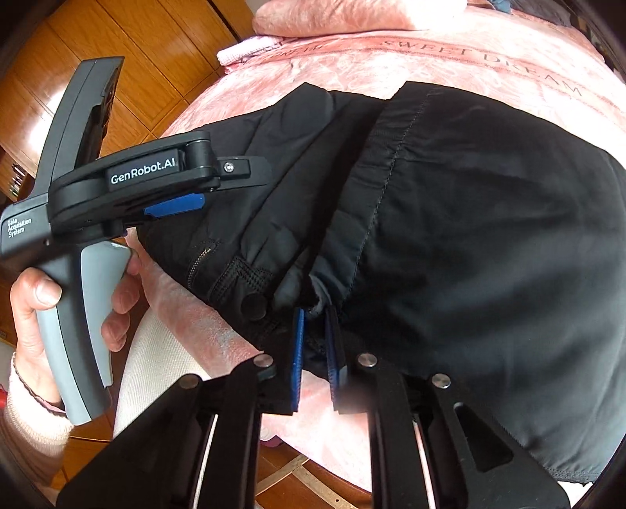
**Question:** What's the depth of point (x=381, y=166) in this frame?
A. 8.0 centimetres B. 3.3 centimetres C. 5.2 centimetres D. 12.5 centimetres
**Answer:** D. 12.5 centimetres

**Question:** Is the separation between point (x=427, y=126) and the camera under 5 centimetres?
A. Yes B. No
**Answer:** B. No

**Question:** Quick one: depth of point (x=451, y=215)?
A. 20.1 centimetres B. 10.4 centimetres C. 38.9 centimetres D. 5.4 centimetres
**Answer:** B. 10.4 centimetres

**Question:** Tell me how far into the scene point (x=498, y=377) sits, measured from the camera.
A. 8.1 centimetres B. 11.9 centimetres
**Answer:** A. 8.1 centimetres

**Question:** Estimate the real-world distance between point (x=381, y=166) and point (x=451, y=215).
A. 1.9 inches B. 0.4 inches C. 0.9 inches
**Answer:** A. 1.9 inches

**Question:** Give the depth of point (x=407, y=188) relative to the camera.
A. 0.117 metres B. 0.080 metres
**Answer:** A. 0.117 metres

